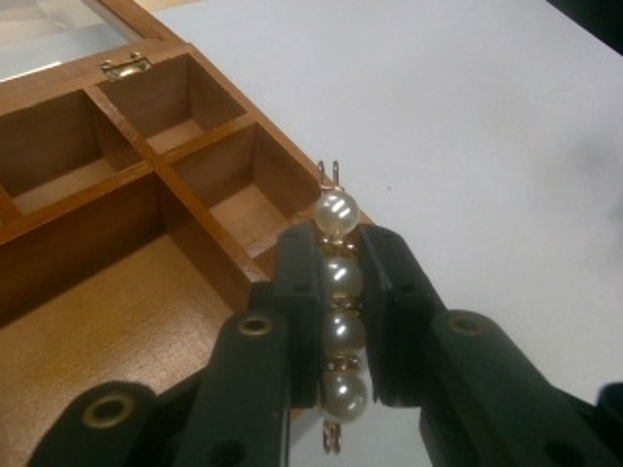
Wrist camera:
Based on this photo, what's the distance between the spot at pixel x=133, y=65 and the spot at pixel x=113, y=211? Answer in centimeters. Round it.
about 9 cm
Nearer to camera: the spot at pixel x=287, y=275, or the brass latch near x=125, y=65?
the spot at pixel x=287, y=275
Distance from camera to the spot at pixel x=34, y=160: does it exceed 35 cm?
no
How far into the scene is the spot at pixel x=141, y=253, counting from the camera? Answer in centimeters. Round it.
about 22 cm
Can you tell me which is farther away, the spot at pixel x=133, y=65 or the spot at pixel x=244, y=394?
the spot at pixel x=133, y=65
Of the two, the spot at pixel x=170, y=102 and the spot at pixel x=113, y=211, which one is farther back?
the spot at pixel x=170, y=102
